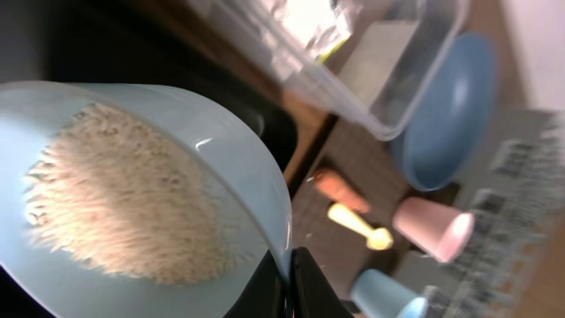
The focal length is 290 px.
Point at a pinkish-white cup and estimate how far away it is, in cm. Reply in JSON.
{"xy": [433, 223], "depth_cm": 39.4}
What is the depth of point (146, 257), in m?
0.128
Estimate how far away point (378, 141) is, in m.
0.371
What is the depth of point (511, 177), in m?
0.465
